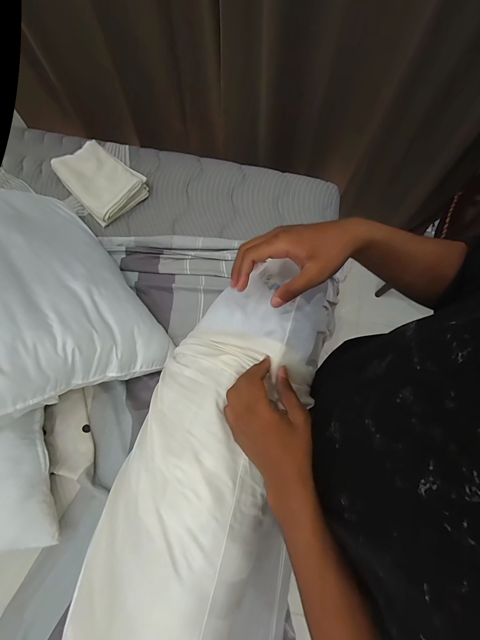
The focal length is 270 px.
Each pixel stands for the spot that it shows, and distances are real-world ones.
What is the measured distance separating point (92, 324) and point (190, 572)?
408 mm

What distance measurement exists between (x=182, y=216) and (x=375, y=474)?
2.694 ft

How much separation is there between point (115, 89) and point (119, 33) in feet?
0.756

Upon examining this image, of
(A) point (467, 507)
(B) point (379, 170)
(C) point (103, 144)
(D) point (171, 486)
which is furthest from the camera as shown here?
(B) point (379, 170)

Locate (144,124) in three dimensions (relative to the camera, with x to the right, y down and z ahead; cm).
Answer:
(-47.5, -97.1, 136.2)

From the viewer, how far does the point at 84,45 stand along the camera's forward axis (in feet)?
3.578

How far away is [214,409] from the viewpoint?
12.87 inches

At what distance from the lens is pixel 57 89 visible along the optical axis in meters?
1.164

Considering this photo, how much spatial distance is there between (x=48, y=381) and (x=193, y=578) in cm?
33.9

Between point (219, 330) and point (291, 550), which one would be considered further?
point (219, 330)

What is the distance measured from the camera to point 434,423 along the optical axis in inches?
6.63

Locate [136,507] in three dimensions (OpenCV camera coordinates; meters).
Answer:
(-0.124, 0.223, 0.327)

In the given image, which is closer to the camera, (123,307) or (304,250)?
(304,250)

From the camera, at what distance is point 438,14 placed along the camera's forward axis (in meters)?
0.528

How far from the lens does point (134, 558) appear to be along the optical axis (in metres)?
0.293

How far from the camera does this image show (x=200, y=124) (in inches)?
51.25

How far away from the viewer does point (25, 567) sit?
21.00 inches

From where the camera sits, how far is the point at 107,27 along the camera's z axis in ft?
3.358

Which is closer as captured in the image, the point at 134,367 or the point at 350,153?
the point at 134,367

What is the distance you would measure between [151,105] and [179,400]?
147.7 centimetres

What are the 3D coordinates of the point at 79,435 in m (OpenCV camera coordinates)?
(-0.357, 0.257, 0.611)

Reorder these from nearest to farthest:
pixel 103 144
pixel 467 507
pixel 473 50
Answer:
1. pixel 467 507
2. pixel 473 50
3. pixel 103 144

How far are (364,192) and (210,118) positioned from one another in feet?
2.583
